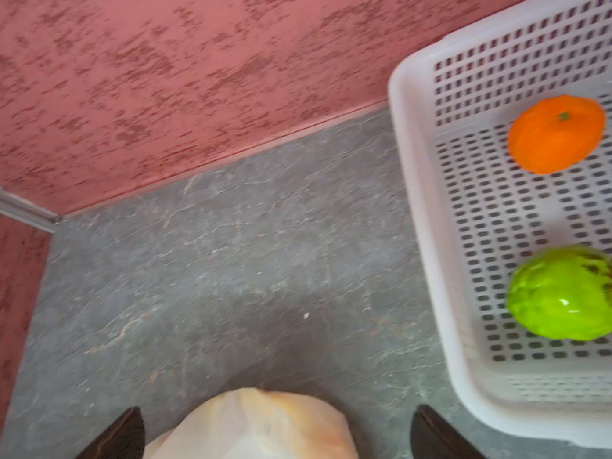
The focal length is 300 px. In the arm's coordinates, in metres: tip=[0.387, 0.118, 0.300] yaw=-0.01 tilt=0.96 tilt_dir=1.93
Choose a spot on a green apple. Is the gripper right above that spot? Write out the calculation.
Green apple: at (566, 292)
Spot straight below the gripper: (386, 398)
Offset right in the image: about 0.154 m
Offset up in the image: about 0.073 m
Image right, in the arm's axes = (cos(yaw), sin(yaw)) = (cos(-0.01), sin(-0.01)) = (1.000, -0.010)
Image up, in the arm's axes = (-sin(yaw), cos(yaw)) = (0.010, 1.000)
Move = offset right * image right + offset up * image up = 0.154 * (1.000, -0.010) + 0.073 * (0.010, 1.000) = (0.155, 0.071) m
Goal = tip + move = (0.387, 0.118) + (0.155, 0.071) = (0.542, 0.189) m
Length of the move = sqrt(0.155^2 + 0.071^2) = 0.170 m
Lined up (within 0.02 m)? 0.170 >= 0.02, so no
